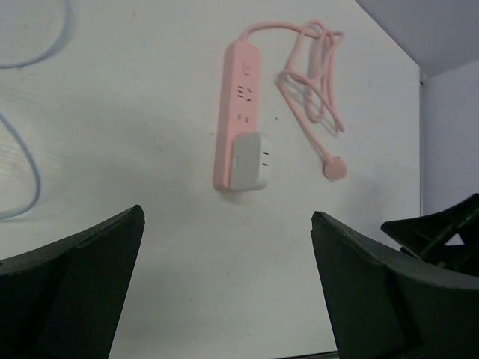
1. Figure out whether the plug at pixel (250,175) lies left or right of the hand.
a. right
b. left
a
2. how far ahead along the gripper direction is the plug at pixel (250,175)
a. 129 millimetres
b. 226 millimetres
a
